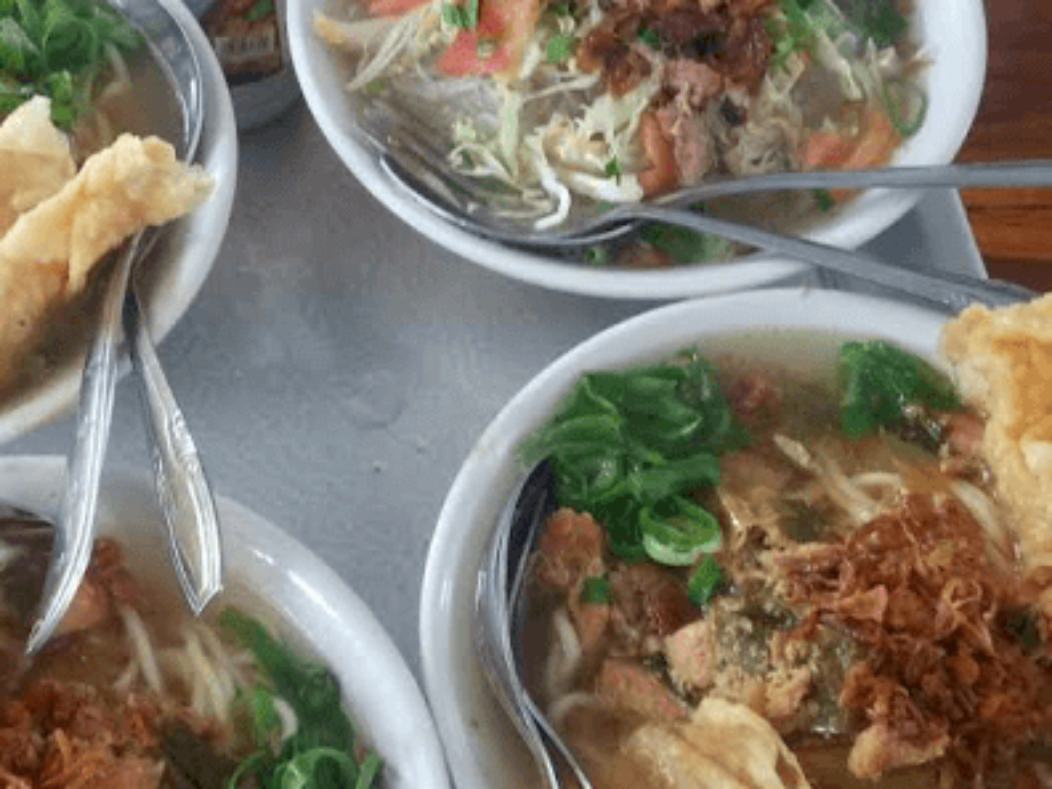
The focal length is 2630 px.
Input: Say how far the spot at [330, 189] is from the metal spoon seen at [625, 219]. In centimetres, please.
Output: About 9.1 cm apart.
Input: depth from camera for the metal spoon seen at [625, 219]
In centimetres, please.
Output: Around 65.4 cm.
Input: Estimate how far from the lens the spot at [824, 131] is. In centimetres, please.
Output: The camera is 68.4 cm from the spot at [824, 131].
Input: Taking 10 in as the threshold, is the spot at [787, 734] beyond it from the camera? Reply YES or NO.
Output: YES
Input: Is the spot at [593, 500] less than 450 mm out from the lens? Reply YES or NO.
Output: NO
